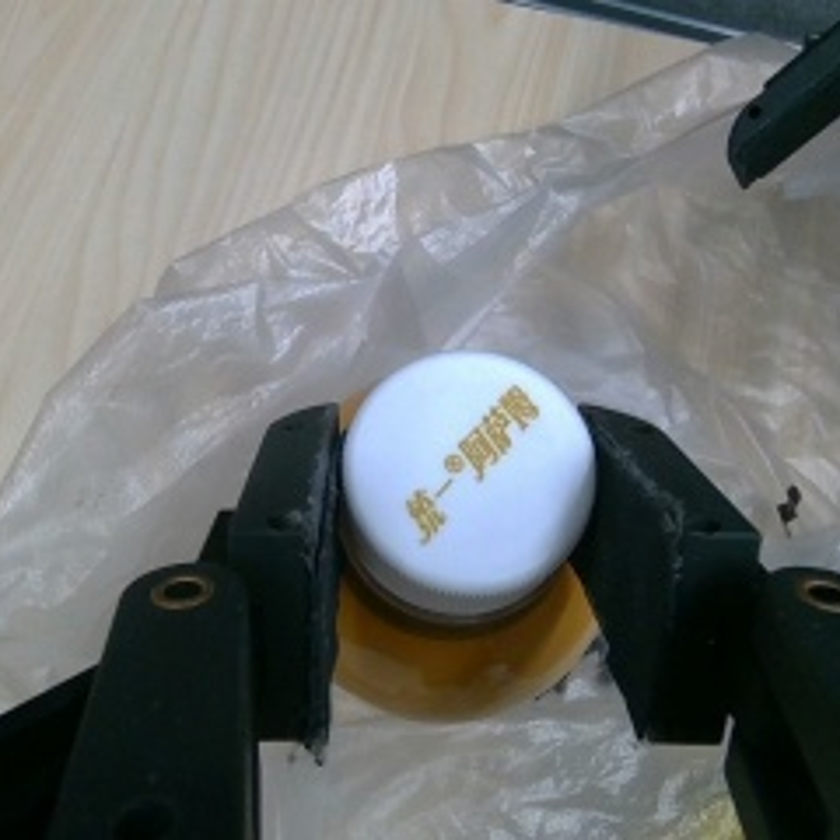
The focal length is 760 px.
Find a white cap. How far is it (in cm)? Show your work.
Pixel: (467, 463)
Edge pixels: (469, 355), (469, 617)
Size in the image = 617 - 355 = 262 px
Real size ≈ 3.3 cm
Depth = focal length · real size / size in the image = 760 · 3.3 / 262 = 9.6 cm
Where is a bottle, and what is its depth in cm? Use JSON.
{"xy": [467, 624], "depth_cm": 9.7}
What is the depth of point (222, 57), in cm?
31.9
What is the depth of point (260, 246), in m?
0.226
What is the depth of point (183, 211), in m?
0.294
